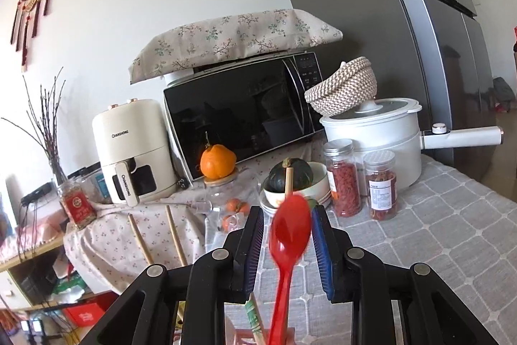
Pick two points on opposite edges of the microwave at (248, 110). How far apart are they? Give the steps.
Real span ≈ 25.6 cm
Edge pixels: (231, 62), (264, 152)
Span in pixels = √((264 − 231)² + (152 − 62)²) = 96 px
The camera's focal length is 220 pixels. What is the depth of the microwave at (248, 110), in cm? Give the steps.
Distance from the camera = focal length × real span / span in pixels = 220 × 25.6 / 96 = 58.7 cm
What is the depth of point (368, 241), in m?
0.332
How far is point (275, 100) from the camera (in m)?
0.591
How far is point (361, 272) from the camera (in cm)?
6.6
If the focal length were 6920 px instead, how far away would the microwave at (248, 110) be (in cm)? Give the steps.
Distance from the camera = focal length × real span / span in pixels = 6920 × 25.6 / 96 = 1845.3 cm
